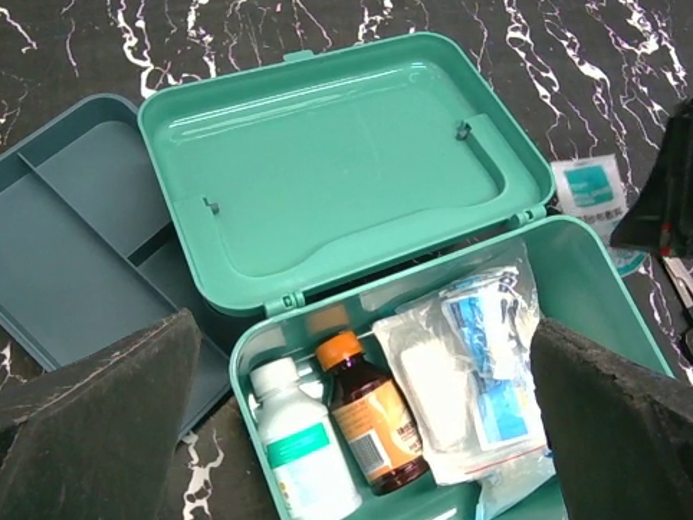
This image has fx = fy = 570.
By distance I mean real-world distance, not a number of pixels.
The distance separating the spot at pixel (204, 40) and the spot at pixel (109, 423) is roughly 0.420 metres.
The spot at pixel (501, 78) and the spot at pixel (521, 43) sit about 0.049 metres from each other.
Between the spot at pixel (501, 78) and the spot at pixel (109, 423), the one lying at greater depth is the spot at pixel (501, 78).
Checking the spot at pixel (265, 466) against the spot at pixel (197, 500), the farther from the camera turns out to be the spot at pixel (197, 500).
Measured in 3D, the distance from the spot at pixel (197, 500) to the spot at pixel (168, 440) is 0.249 metres.
